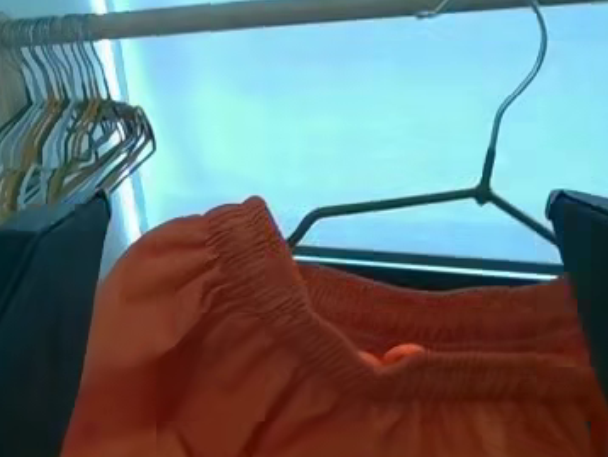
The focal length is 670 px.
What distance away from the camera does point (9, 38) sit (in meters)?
0.652

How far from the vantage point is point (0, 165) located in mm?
614

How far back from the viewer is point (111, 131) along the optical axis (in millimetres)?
743

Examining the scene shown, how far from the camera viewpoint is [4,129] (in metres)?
0.661

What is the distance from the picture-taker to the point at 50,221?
8.2 centimetres

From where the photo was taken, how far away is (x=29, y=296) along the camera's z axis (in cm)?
7.2

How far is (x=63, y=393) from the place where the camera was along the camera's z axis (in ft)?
0.273

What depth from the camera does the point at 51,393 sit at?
7.9 centimetres

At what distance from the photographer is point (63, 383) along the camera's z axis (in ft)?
0.272
